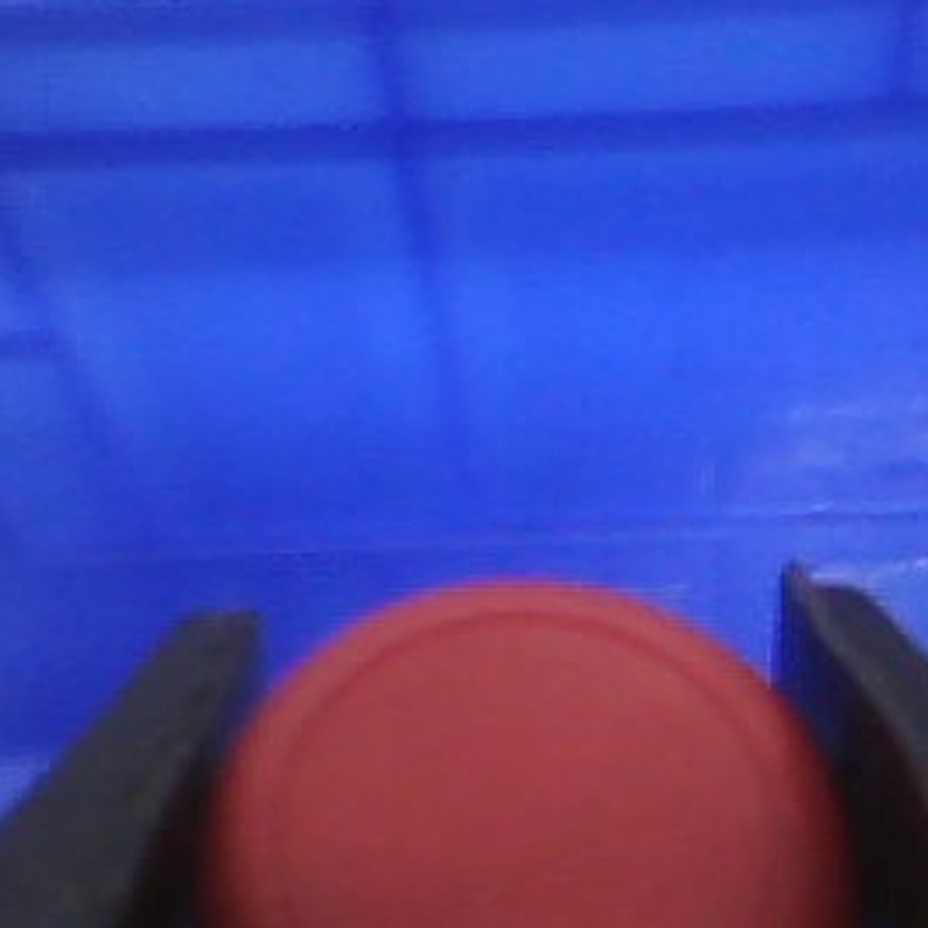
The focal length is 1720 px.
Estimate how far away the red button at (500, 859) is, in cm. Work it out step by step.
Physical size ≈ 3.4 cm
Edge pixels: (208, 859), (845, 859)
Size in the image = 845 - 208 = 637 px
Depth = focal length * physical size / size in the image = 1720 * 3.4 / 637 = 9.2 cm
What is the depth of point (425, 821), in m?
0.094
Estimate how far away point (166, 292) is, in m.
0.279
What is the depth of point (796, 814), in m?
0.095
